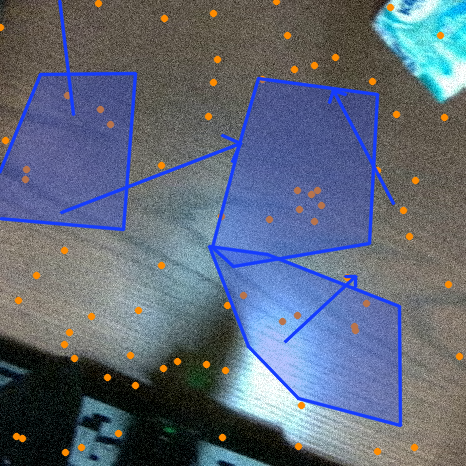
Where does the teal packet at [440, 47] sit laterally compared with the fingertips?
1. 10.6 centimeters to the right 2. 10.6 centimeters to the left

1

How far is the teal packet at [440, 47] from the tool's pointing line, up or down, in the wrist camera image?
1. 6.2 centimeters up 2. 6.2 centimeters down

1

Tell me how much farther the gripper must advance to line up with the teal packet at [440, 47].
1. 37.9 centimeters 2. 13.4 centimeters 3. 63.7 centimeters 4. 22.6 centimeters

4

